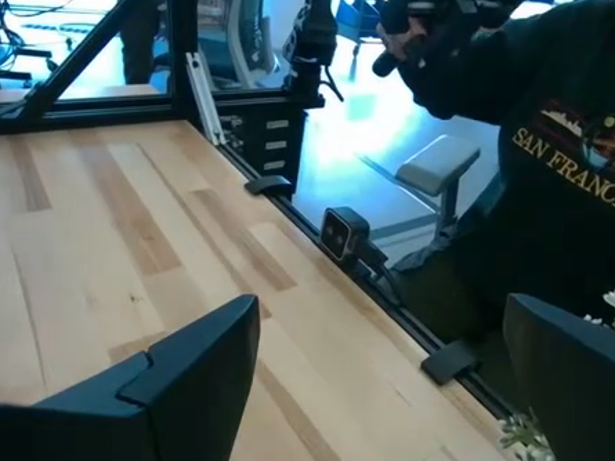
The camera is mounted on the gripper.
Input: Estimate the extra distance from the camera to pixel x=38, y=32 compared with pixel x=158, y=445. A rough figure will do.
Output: About 3239 mm.
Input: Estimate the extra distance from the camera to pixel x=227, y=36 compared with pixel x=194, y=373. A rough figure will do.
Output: About 2109 mm.
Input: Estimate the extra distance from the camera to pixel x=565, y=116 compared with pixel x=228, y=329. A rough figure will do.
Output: About 421 mm.
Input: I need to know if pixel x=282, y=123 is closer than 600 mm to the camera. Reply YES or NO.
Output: NO.
